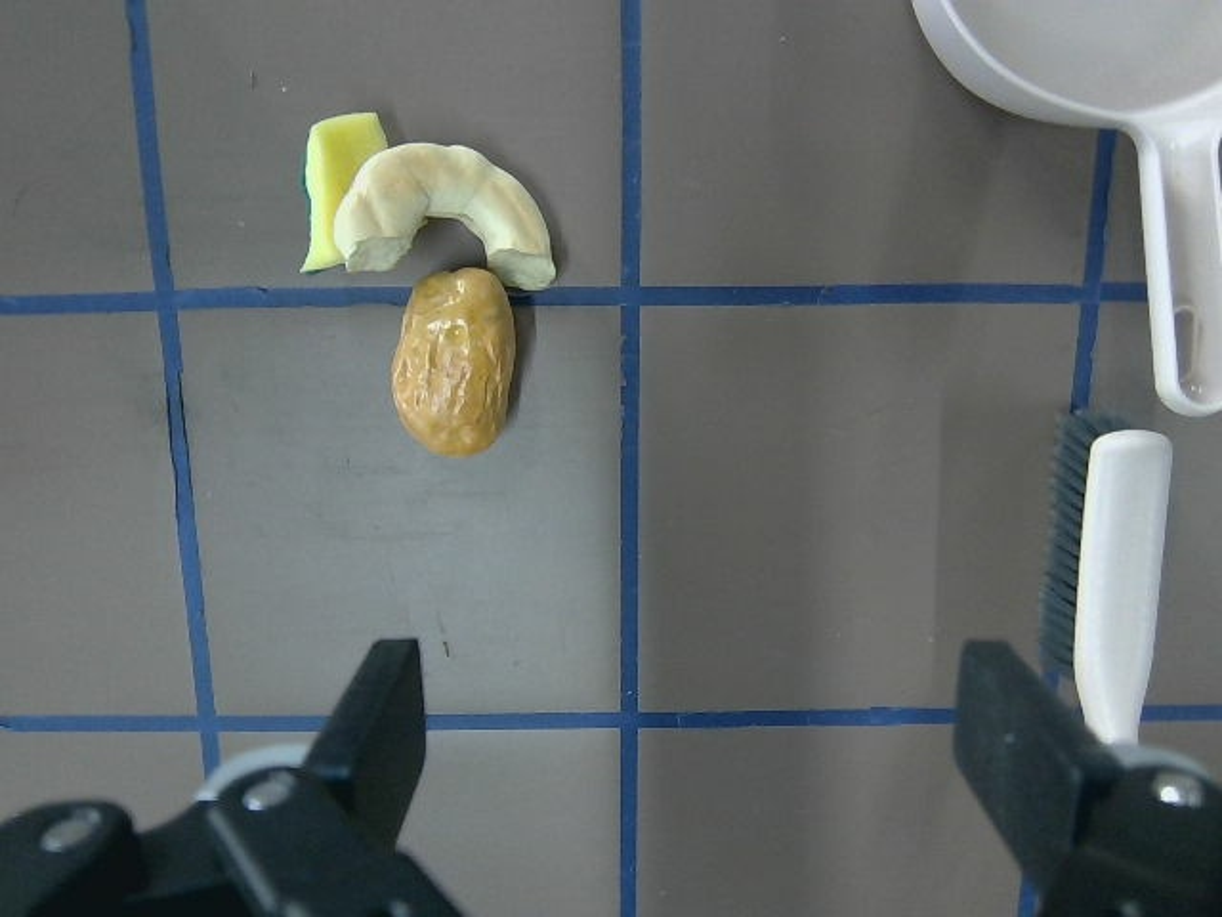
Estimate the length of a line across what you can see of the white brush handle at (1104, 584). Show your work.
Actual size ≈ 4.1 cm
Opposite edges: (1076, 582), (1158, 589)
Size in pixels = √((1158 - 1076)² + (589 - 582)²) = 82 px
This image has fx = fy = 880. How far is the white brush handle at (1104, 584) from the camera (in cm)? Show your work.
Depth = focal length · actual size / size in pixels = 880 · 4.1 / 82 = 44.0 cm
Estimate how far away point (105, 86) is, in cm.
44.5
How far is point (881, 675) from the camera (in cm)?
48.3
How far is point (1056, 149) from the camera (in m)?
0.46
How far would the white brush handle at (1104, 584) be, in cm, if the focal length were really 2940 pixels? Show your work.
Depth = focal length · actual size / size in pixels = 2940 · 4.1 / 82 = 147.0 cm
